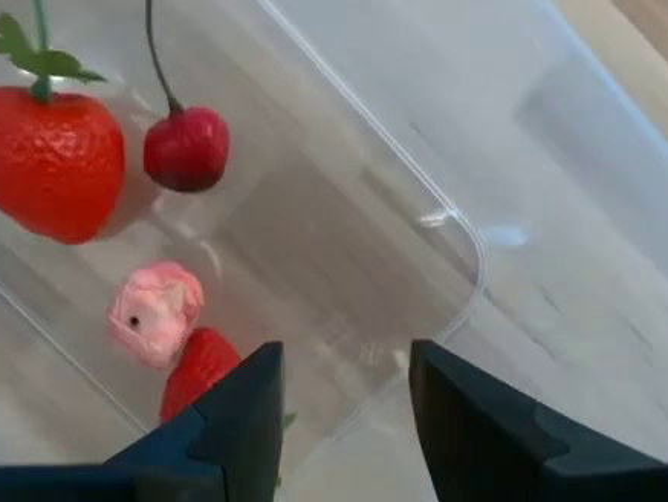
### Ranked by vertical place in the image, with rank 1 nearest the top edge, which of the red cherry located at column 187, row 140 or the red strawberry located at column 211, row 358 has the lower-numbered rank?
the red cherry

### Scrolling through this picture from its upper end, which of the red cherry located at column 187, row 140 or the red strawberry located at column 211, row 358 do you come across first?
the red cherry

